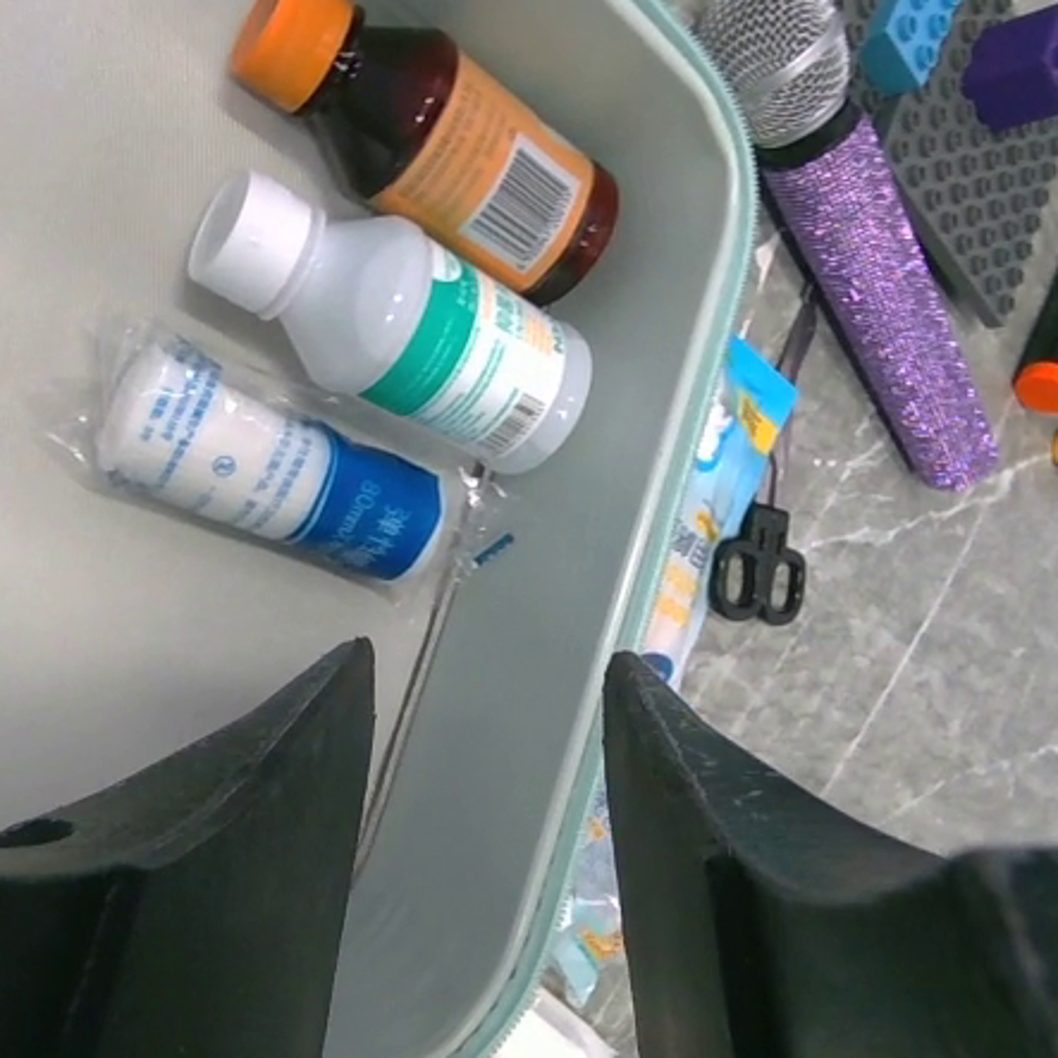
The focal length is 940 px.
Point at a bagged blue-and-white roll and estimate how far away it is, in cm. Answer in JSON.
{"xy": [278, 466], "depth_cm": 21.5}
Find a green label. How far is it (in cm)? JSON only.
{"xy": [443, 335], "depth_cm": 22.3}
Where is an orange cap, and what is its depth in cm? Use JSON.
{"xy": [292, 41], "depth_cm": 20.7}
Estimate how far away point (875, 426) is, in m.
0.430
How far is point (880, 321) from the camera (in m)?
0.379
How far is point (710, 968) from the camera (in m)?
0.064
